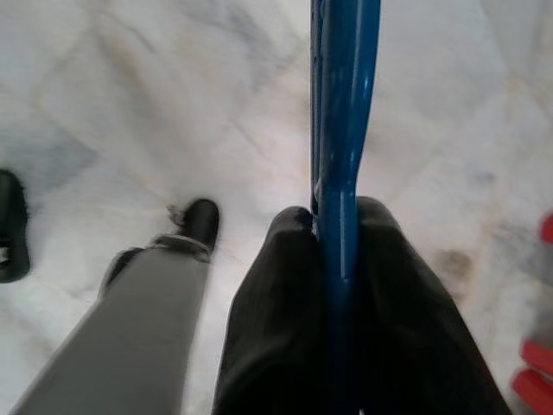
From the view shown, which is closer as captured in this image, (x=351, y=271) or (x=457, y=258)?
(x=351, y=271)

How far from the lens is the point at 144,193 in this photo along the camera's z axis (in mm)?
627

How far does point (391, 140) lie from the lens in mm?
669

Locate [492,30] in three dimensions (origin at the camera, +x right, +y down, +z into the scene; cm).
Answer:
(41.0, -33.0, 66.7)

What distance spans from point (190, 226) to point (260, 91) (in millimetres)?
268

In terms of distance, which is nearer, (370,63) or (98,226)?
(370,63)

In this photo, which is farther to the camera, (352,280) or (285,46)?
(285,46)

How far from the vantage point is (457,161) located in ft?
2.283

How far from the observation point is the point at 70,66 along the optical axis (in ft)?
1.914

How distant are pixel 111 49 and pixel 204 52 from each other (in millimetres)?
155

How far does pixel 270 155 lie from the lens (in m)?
0.645

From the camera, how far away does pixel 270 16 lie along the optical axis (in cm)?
60.9

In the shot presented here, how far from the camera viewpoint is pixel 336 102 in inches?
2.54

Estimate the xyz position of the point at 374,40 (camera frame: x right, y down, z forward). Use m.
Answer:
(0.018, -0.030, 0.064)

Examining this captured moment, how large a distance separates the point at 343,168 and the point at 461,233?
75.9 cm

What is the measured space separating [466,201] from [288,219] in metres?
0.738

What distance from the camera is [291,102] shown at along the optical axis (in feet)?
2.084
